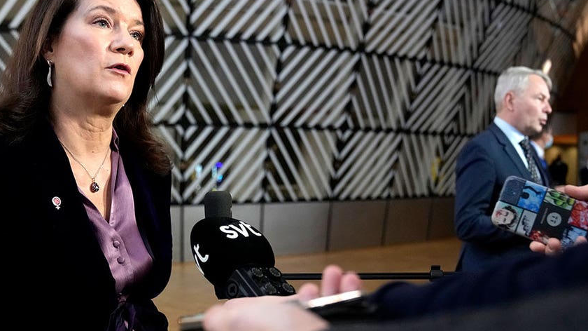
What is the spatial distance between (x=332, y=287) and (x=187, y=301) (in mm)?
7277

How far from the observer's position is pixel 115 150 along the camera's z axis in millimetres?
2184

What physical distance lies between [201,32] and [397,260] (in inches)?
194

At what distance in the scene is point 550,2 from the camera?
16.5 metres

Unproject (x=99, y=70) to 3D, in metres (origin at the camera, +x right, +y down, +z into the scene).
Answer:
(-0.55, -0.27, 1.98)

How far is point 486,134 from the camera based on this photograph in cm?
367

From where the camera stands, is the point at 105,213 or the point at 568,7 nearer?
the point at 105,213

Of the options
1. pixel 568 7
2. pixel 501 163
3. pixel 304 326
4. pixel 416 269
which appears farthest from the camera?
pixel 568 7

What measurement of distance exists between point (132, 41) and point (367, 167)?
37.5 feet

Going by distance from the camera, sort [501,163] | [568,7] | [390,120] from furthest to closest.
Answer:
[568,7] → [390,120] → [501,163]

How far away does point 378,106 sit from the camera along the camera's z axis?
43.4 feet

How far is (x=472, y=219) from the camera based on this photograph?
135 inches

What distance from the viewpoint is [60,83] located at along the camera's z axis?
2.05 m

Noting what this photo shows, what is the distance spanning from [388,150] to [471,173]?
1007 centimetres

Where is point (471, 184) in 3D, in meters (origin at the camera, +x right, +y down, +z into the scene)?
(0.92, 0.10, 3.56)

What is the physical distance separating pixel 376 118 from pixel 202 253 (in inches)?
469

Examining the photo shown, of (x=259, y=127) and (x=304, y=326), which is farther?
(x=259, y=127)

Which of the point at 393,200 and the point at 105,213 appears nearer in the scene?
the point at 105,213

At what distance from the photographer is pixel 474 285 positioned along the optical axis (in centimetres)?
69

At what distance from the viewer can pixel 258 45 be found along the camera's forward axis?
1167cm

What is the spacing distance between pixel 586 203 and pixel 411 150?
12041mm

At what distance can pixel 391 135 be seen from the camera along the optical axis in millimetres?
13582

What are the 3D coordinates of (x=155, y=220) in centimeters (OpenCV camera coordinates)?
(-41, 16, 205)
